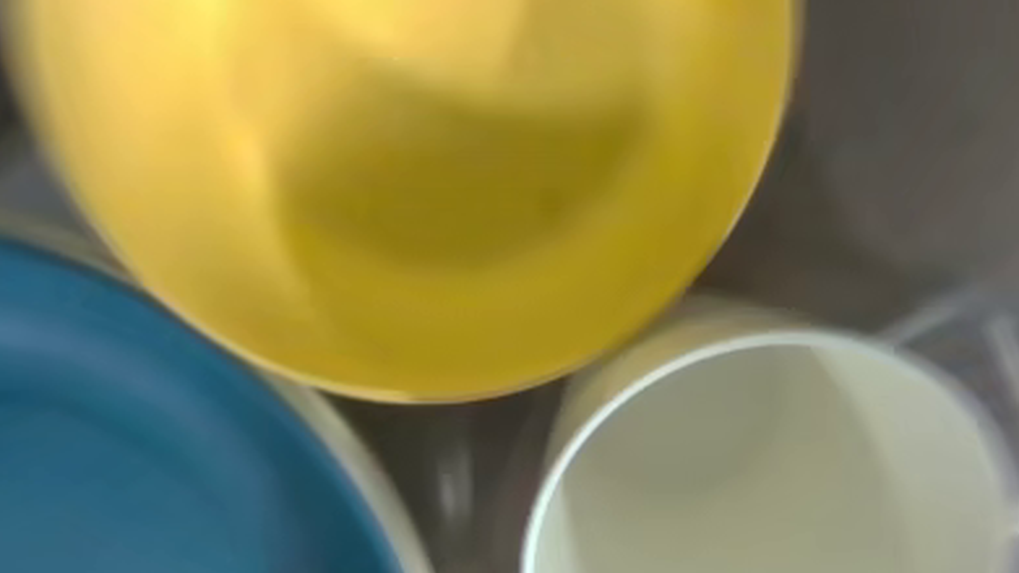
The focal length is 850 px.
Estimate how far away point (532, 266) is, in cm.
18.0
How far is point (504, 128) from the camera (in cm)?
18.5
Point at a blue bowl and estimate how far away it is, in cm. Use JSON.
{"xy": [43, 503], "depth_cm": 19.7}
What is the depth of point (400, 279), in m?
0.180
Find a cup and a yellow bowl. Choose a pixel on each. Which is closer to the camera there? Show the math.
Cup: at (783, 480), depth ≈ 21.4 cm
Yellow bowl: at (407, 102), depth ≈ 18.3 cm
Comparison: 18.3 < 21.4
Answer: yellow bowl
